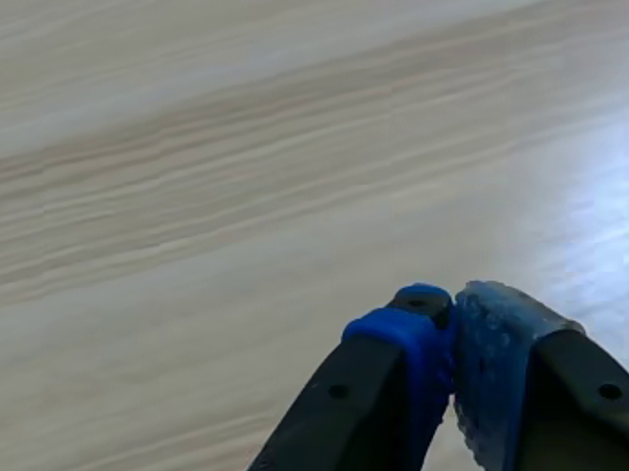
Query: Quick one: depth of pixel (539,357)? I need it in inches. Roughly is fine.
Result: I'd estimate 4 in.
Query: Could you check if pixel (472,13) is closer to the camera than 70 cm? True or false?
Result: True.
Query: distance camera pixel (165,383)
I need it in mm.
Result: Somewhere near 239 mm.
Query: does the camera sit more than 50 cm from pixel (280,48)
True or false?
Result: False.
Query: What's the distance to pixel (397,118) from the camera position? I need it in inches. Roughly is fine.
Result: That's 11 in.
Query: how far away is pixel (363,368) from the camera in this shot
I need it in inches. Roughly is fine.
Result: Pixel (363,368) sits about 4 in away.
